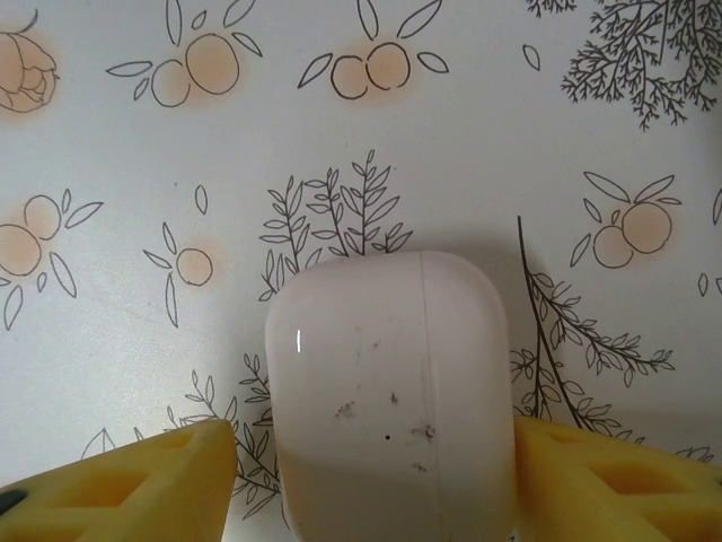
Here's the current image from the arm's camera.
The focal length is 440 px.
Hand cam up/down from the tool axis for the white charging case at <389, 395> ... up
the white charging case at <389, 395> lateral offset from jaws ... right 3 millimetres
